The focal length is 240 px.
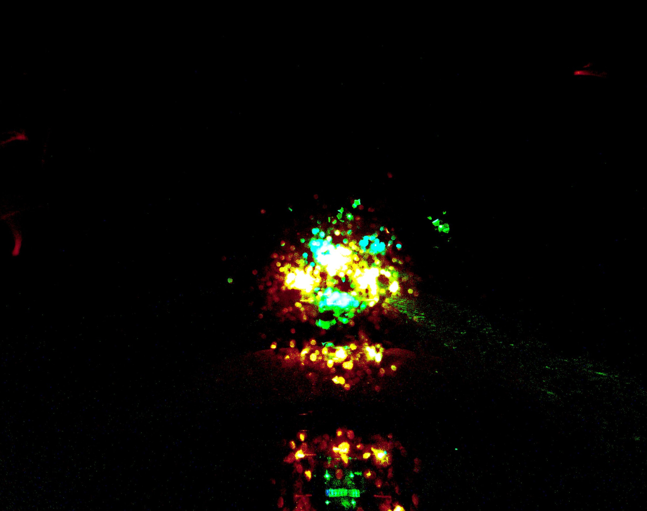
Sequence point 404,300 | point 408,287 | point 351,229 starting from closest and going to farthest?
point 404,300 → point 408,287 → point 351,229

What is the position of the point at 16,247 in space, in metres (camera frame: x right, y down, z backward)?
(-13.01, -0.26, -10.10)

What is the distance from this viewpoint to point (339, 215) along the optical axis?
49.7 metres

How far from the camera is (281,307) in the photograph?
731cm

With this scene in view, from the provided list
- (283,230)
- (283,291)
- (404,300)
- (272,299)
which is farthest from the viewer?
(283,230)

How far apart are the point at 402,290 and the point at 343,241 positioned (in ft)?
132

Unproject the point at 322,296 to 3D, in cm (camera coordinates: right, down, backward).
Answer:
(-10, 83, -479)

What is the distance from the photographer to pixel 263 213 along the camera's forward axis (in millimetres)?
67568

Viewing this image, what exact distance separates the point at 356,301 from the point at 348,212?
45627 mm

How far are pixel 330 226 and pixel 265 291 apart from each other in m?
39.5

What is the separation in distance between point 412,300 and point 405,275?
15.6 feet

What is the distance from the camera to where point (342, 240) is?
4930 cm

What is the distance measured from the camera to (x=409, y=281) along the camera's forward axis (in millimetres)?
11156

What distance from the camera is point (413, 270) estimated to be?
1046 centimetres

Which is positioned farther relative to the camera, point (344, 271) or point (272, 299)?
point (272, 299)

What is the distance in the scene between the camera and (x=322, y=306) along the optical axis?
4778 millimetres

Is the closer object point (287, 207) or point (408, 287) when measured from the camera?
point (408, 287)

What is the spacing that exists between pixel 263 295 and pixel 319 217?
42093 mm

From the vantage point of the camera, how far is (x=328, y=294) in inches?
190

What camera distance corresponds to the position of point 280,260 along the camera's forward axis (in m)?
49.2

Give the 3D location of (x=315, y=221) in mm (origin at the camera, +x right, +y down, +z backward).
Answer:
(-2667, -6625, -50754)

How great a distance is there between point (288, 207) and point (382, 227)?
5419 cm

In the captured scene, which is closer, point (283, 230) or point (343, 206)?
point (343, 206)
